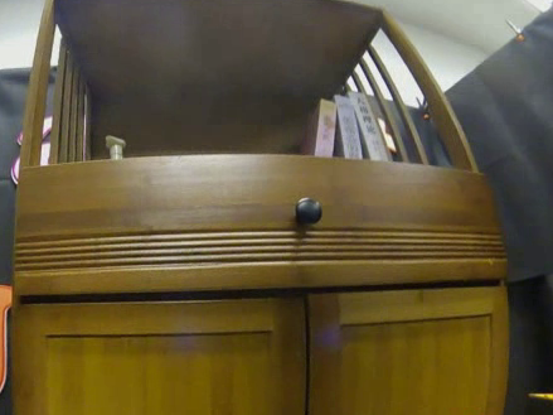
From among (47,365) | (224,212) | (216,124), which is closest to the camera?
(47,365)

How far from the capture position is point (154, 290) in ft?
1.07

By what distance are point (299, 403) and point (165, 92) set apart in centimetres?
71.6

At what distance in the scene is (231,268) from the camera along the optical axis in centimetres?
35.6

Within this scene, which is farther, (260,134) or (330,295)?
(260,134)

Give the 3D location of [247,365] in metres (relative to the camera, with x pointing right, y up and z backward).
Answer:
(-0.020, -0.160, -0.342)

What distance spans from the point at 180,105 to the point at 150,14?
26.9cm

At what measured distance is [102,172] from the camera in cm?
35.3

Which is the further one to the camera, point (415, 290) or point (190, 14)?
point (190, 14)

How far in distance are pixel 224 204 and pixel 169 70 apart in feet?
1.68

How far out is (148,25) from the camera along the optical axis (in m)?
0.64

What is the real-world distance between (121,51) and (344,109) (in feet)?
1.35

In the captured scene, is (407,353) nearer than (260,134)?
Yes

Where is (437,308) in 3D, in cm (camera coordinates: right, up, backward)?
(19.0, -11.0, -42.3)

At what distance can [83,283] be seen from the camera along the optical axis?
0.31 m

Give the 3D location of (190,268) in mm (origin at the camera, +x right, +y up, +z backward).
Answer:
(-75, -60, -344)

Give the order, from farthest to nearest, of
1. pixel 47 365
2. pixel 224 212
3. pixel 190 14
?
pixel 190 14, pixel 224 212, pixel 47 365

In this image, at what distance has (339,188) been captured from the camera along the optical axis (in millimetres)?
432

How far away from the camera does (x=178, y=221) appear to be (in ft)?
1.17

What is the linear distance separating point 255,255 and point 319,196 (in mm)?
104

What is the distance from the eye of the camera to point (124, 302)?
0.32 meters

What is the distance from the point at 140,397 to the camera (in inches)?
11.60

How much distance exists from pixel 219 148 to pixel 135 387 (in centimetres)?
67.0
